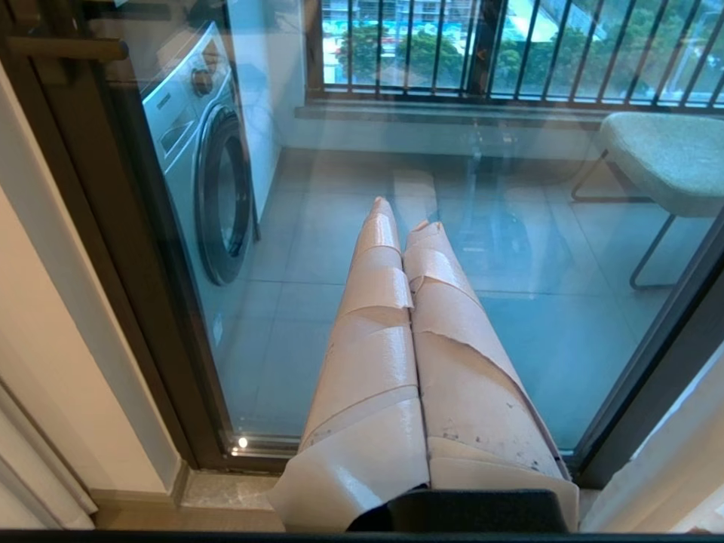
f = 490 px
Give the pixel coordinates of the grey chair. Not visible? Then just say "NOT_FOUND". 675,151
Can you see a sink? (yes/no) no
If I'm looking through this camera, how far away is the spot at pixel 1,53? (Unit: centimeters) 49.8
In the actual world, the spot at pixel 255,72 is how far from the spot at pixel 154,329? (Unit: centimeters) 46.2
